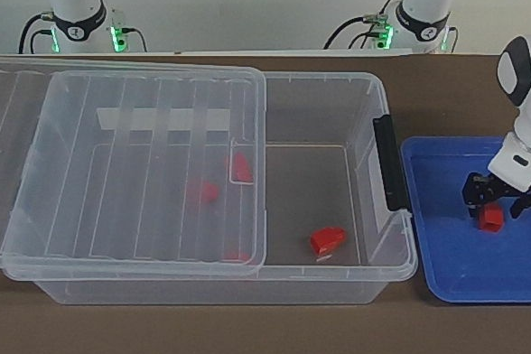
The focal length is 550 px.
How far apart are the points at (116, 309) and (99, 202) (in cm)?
20.2
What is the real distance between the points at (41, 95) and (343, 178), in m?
0.562
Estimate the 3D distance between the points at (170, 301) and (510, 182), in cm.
55.8
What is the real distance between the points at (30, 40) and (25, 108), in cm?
60.1
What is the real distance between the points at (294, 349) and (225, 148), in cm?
33.5
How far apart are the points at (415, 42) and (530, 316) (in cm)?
69.3
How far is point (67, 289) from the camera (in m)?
0.917
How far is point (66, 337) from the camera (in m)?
0.876
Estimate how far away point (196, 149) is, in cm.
87.6
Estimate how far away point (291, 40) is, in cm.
204.9
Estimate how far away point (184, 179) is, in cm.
84.3
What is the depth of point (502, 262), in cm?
95.8
